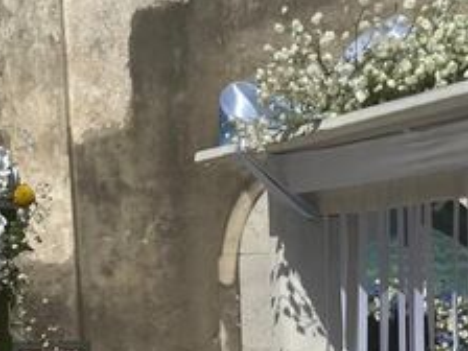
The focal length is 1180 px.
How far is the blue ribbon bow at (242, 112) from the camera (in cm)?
257.6
